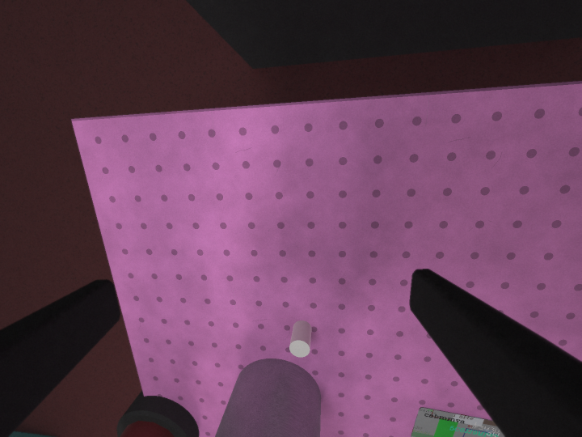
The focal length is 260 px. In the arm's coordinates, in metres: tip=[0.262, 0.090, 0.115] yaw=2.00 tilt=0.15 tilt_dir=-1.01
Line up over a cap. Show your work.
Cap: at (301, 339)
Where the gripper would land: (299, 211)
Gap right in the image ~ 0.002 m
Gap up in the image ~ -0.103 m
Image right, in the arm's axes = (cos(yaw), sin(yaw)) = (cos(2.00), sin(2.00)) = (-0.416, 0.909)
Image up, in the arm's axes = (-sin(yaw), cos(yaw)) = (-0.909, -0.416)
Move = gap right * image right + gap up * image up = 0.002 * (-0.416, 0.909) + (-0.103) * (-0.909, -0.416) = (0.093, 0.045) m
Goal = tip + move = (0.262, 0.090) + (0.093, 0.045) = (0.355, 0.135) m
Length of the move = sqrt(0.093**2 + 0.045**2) = 0.103 m
Lined up to begin with (within 0.02 m)? 0.103 >= 0.02, so no
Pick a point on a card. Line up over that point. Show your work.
Card: at (452, 425)
Where the gripper would land: (299, 211)
Gap right in the image ~ 0.144 m
Gap up in the image ~ -0.209 m
Image right, in the arm's axes = (cos(yaw), sin(yaw)) = (cos(2.00), sin(2.00)) = (-0.416, 0.909)
Image up, in the arm's axes = (-sin(yaw), cos(yaw)) = (-0.909, -0.416)
Move = gap right * image right + gap up * image up = 0.144 * (-0.416, 0.909) + (-0.209) * (-0.909, -0.416) = (0.130, 0.218) m
Goal = tip + move = (0.262, 0.090) + (0.130, 0.218) = (0.392, 0.308) m
Length of the move = sqrt(0.130**2 + 0.218**2) = 0.254 m
Lined up to begin with (within 0.02 m)? 0.254 >= 0.02, so no
